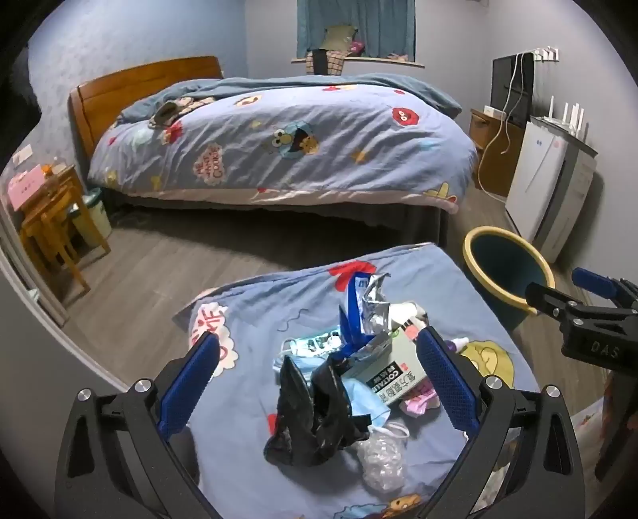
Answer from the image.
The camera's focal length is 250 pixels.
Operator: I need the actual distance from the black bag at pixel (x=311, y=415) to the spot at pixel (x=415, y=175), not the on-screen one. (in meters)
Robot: 0.513 meters
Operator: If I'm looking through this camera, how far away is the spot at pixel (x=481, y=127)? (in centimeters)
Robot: 115.0 centimeters
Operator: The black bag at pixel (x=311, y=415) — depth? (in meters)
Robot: 0.193 meters
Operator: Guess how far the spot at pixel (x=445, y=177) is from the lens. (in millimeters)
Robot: 469 millimeters
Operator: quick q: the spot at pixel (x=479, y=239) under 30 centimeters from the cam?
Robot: Nope
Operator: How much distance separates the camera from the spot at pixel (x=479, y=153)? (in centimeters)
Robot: 121.9 centimeters
